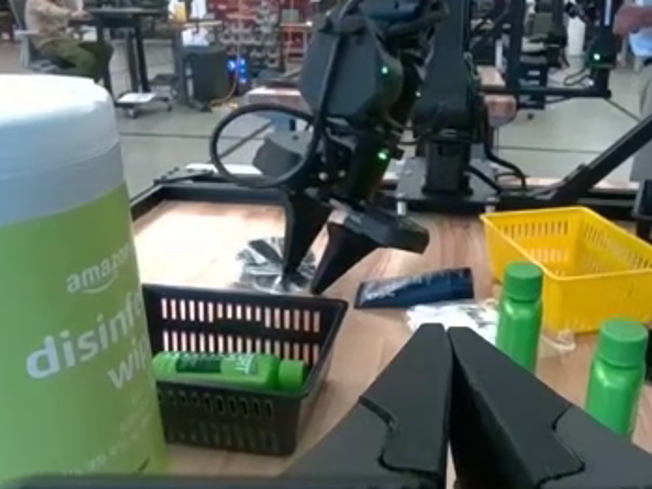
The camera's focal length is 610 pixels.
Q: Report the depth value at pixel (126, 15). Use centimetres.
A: 421 centimetres.
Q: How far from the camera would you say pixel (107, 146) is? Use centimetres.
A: 23 centimetres.
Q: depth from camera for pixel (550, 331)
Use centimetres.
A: 48 centimetres.
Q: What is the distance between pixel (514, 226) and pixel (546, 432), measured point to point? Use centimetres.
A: 58 centimetres.
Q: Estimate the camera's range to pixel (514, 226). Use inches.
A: 24 inches.
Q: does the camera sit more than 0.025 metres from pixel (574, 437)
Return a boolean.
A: True
